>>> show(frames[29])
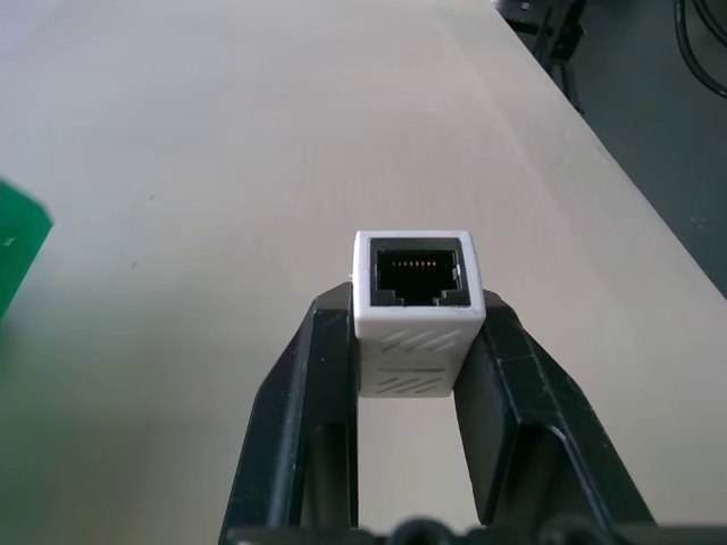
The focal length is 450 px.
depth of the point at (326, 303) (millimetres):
80
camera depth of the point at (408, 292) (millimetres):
81
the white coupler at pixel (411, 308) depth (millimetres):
72
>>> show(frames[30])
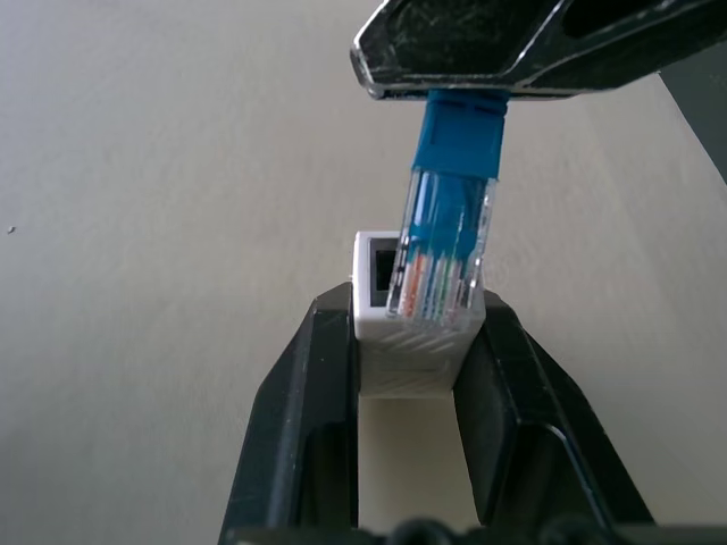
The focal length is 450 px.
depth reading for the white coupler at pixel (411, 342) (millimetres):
72
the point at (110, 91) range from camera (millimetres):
149
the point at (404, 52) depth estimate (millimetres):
62
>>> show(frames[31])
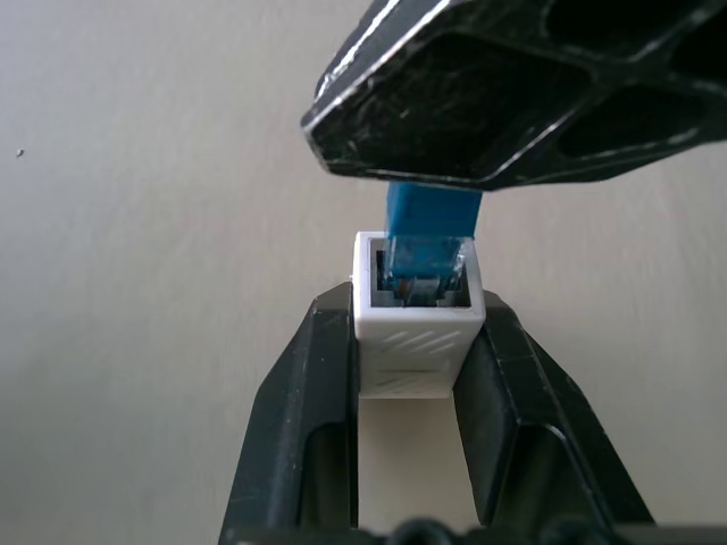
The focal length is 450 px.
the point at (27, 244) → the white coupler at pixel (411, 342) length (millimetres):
93
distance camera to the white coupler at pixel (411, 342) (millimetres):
75
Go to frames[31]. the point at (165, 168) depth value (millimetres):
118
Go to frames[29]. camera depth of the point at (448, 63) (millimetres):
299
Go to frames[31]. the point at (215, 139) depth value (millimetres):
124
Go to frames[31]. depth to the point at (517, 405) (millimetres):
62
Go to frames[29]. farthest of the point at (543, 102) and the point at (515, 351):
point at (543, 102)
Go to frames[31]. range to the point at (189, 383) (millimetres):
97
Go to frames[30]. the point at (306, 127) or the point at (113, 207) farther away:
point at (306, 127)
